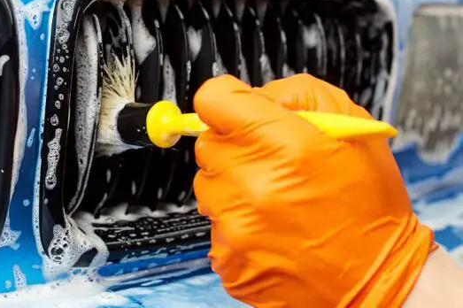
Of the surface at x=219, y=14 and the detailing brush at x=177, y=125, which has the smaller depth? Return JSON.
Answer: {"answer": "detailing brush at x=177, y=125"}
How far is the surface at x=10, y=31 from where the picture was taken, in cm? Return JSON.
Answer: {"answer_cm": 77.9}
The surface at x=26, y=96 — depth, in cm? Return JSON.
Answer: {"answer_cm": 79.3}
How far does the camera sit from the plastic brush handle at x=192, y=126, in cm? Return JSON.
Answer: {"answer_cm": 74.2}
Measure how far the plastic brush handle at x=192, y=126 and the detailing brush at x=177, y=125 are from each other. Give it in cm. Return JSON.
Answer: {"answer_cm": 2.7}
